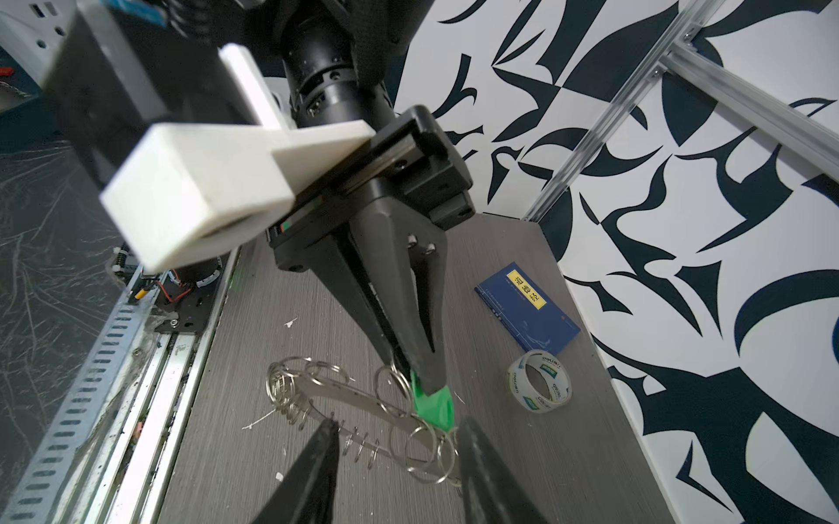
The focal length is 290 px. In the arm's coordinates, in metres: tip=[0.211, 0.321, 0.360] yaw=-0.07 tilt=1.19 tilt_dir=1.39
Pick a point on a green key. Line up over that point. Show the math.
Green key: pixel (434, 406)
Going straight down, the gripper lands at: (317, 506)
Error right in the picture ≈ 0.026 m
Error up in the picture ≈ 0.018 m
Picture right, in the arm's axes = (cos(yaw), sin(yaw)) = (cos(-0.07), sin(-0.07)) = (0.998, -0.070)
Picture up, in the arm's axes = (-sin(yaw), cos(yaw)) = (0.070, 0.998)
Move = error right * picture right + error up * picture up = 0.026 * (0.998, -0.070) + 0.018 * (0.070, 0.998) = (0.027, 0.016) m
Goal = tip + move = (0.211, 0.321) + (0.027, 0.016) = (0.238, 0.337) m
Distance to move = sqrt(0.027^2 + 0.016^2) = 0.031 m
Already lined up (within 0.02 m)? 0.031 >= 0.02, so no
